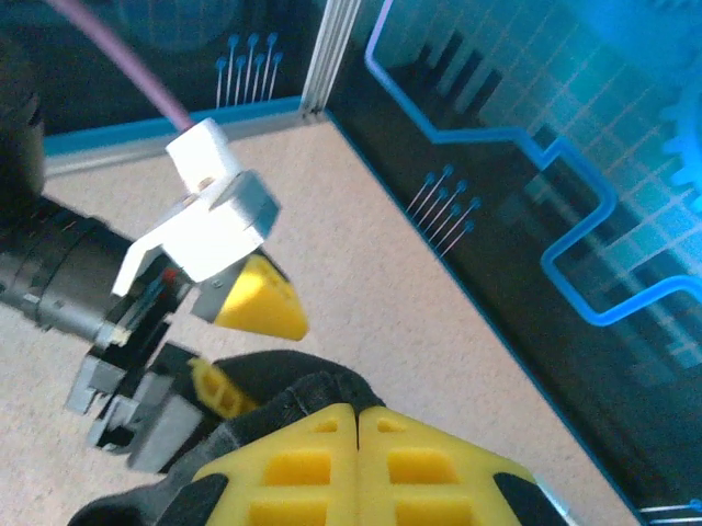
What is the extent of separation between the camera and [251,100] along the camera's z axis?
83.0 centimetres

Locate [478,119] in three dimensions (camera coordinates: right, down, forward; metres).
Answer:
(0.189, -0.221, 0.640)

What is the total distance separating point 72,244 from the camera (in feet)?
0.672

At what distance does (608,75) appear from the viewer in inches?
19.23

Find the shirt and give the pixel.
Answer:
[296,373]

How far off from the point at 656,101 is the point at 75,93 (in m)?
0.759

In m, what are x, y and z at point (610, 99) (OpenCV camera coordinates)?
(0.301, -0.197, 0.496)

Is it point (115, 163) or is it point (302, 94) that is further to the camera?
point (302, 94)

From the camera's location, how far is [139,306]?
0.201 meters

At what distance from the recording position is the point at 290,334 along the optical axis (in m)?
0.290

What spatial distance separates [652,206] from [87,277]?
0.569 m

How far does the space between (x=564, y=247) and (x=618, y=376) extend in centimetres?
20.0

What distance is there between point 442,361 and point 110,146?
0.635m

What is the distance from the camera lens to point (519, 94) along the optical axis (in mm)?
579

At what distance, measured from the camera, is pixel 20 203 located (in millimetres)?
181

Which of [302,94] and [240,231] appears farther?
[302,94]

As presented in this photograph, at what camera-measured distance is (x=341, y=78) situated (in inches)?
33.26

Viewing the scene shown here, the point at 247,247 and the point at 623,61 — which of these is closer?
the point at 247,247
